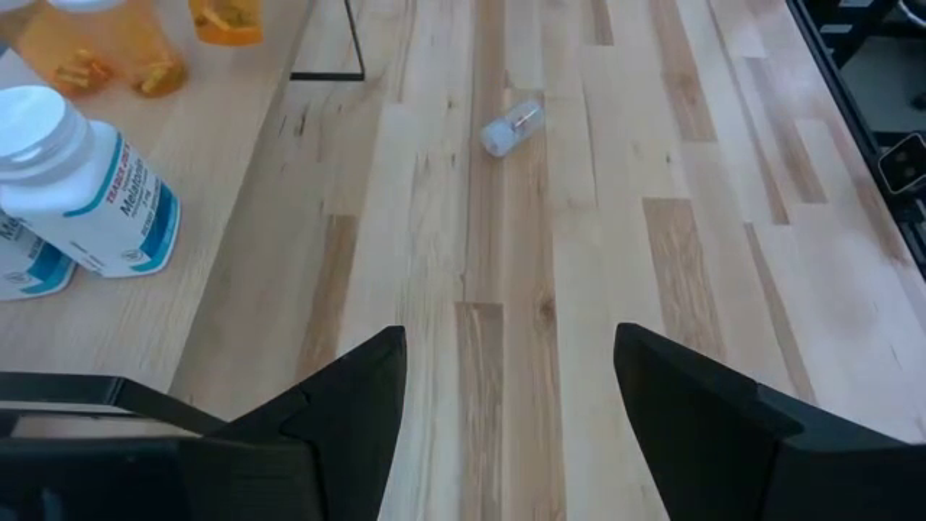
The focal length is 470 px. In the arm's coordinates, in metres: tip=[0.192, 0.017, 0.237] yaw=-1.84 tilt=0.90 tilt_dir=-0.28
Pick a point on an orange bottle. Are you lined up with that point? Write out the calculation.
Orange bottle: pixel (39, 35)
Where the gripper would land if lowered vertically: (481, 484)
Gap right in the image ≈ -0.258 m
Gap up in the image ≈ 0.215 m
Image right, in the arm's axes = (cos(yaw), sin(yaw)) = (cos(-1.84), sin(-1.84)) = (-0.266, -0.964)
Image up, in the arm's axes = (-sin(yaw), cos(yaw)) = (0.964, -0.266)
Move = gap right × image right + gap up × image up = -0.258 × (-0.266, -0.964) + 0.215 × (0.964, -0.266) = (0.276, 0.192) m
Target = tip + move = (0.192, 0.017) + (0.276, 0.192) = (0.468, 0.209) m
Distance to move = √(0.276² + 0.192²) = 0.336 m
Lined up (within 0.02 m)? 0.336 ≥ 0.02, so no
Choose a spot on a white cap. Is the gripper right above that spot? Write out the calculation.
White cap: pixel (39, 117)
Where the gripper would land if lowered vertically: (481, 484)
Gap right in the image ≈ -0.172 m
Gap up in the image ≈ 0.099 m
Image right, in the arm's axes = (cos(yaw), sin(yaw)) = (cos(-1.84), sin(-1.84)) = (-0.266, -0.964)
Image up, in the arm's axes = (-sin(yaw), cos(yaw)) = (0.964, -0.266)
Move = gap right × image right + gap up × image up = -0.172 × (-0.266, -0.964) + 0.099 × (0.964, -0.266) = (0.141, 0.139) m
Target = tip + move = (0.192, 0.017) + (0.141, 0.139) = (0.333, 0.156) m
Distance to move = √(0.141² + 0.139²) = 0.198 m
Lined up (within 0.02 m)? 0.198 ≥ 0.02, so no
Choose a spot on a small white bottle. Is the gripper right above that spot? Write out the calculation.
Small white bottle: pixel (502, 135)
Where the gripper would land if lowered vertically: (481, 484)
Gap right in the image ≈ 0.025 m
Gap up in the image ≈ 0.306 m
Image right, in the arm's axes = (cos(yaw), sin(yaw)) = (cos(-1.84), sin(-1.84)) = (-0.266, -0.964)
Image up, in the arm's axes = (-sin(yaw), cos(yaw)) = (0.964, -0.266)
Move = gap right × image right + gap up × image up = 0.025 × (-0.266, -0.964) + 0.306 × (0.964, -0.266) = (0.288, -0.105) m
Target = tip + move = (0.192, 0.017) + (0.288, -0.105) = (0.480, -0.088) m
Distance to move = √(0.288² + (-0.105)²) = 0.307 m
Lined up (within 0.02 m)? 0.307 ≥ 0.02, so no
